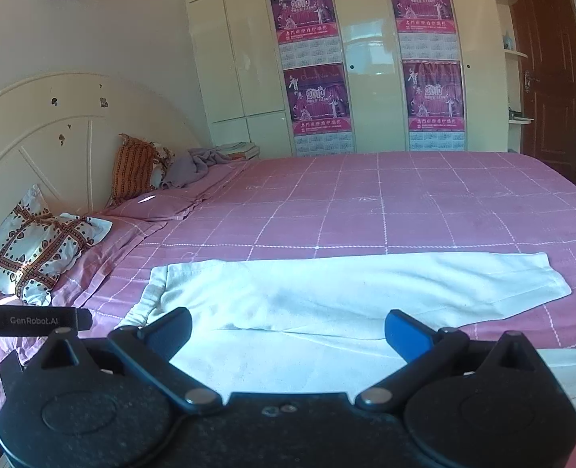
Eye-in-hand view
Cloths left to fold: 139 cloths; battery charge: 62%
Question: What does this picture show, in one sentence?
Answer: It shows a bedroom where a pale cloth lies on a purple bed in front of a black gripper.

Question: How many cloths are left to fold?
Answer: There are 139 cloths left to fold.

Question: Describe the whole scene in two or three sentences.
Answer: A bed with a purple checked sheet fills much of the view, with a pale cloth spread across it and patterned pillows by a cream headboard. Behind it stand cream cabinets with purple calendar-like posters hung on them, and a brown door is at the right. Black gripper parts with blue pads show along the bottom edge.

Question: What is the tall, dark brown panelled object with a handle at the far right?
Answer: It is a door.

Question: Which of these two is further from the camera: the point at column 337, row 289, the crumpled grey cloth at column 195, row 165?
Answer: Probably the crumpled grey cloth.

